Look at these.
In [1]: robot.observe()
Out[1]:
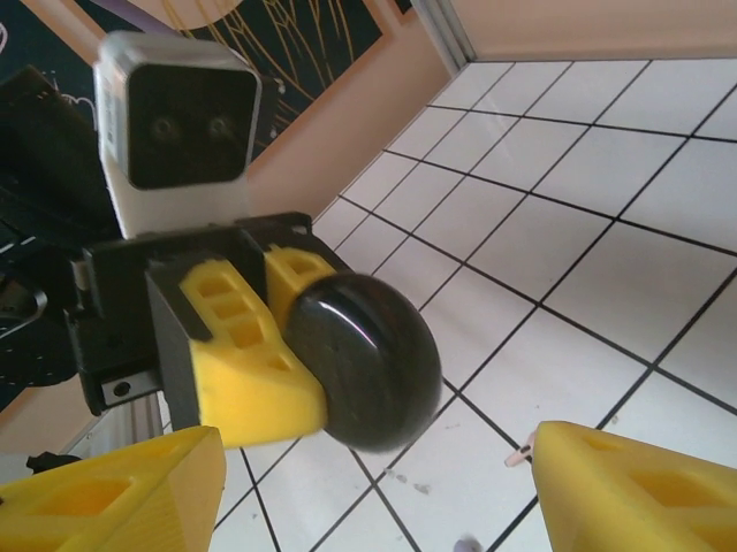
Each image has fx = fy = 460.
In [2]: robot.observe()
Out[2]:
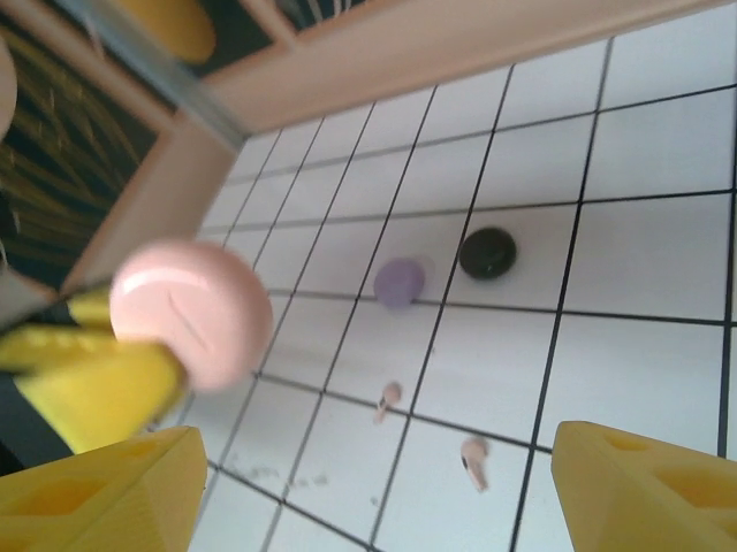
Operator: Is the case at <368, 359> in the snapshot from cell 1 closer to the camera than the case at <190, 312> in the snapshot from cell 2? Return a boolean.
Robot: True
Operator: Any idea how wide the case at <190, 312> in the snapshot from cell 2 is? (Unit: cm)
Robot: ~3.2cm
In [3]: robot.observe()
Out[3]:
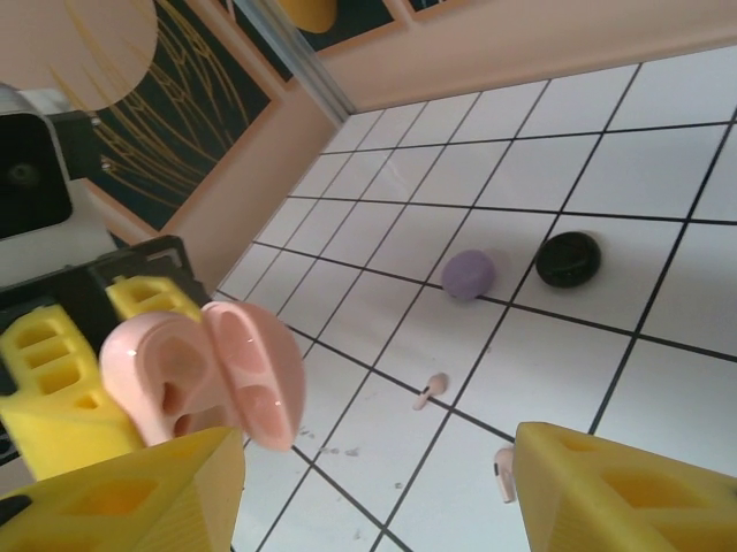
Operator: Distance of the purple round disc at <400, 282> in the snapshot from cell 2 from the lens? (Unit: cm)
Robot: ~42.0cm
